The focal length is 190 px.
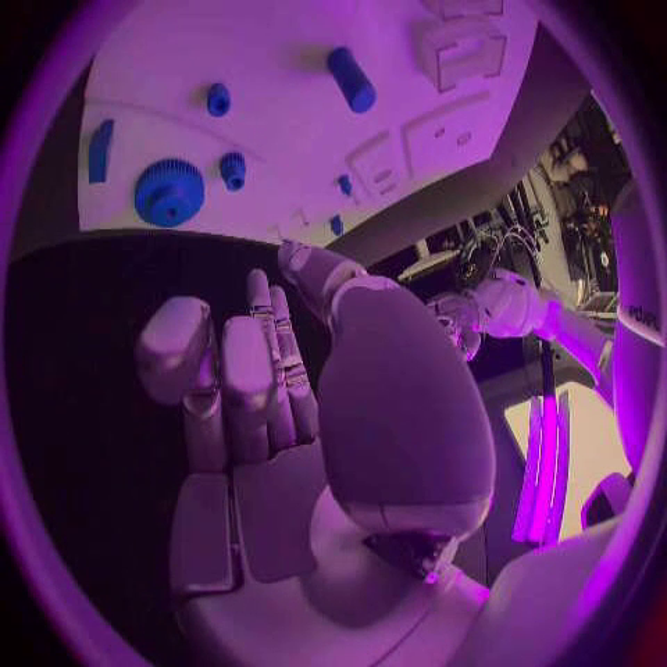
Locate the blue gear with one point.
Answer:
[170,192]

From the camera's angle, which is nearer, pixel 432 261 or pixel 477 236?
pixel 477 236

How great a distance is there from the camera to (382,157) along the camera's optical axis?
17.1 centimetres

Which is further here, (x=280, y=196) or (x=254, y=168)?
(x=280, y=196)

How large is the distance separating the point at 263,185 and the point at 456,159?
0.881ft

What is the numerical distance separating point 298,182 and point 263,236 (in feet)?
0.319

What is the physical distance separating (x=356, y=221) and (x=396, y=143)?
0.559ft

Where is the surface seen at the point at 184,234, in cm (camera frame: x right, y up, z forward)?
(-16.2, 8.9, 16.2)

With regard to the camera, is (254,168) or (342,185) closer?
(254,168)

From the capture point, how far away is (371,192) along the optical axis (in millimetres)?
235

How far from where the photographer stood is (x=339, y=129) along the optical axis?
0.415 ft

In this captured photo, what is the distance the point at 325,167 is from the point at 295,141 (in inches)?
2.15

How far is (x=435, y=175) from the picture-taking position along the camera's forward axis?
230 mm

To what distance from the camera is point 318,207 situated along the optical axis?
0.241 meters

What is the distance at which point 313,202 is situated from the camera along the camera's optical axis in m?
0.224

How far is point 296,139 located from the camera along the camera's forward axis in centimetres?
12.3

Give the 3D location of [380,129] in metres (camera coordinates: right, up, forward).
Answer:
(0.050, 0.158, 0.137)

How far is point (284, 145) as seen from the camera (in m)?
0.124
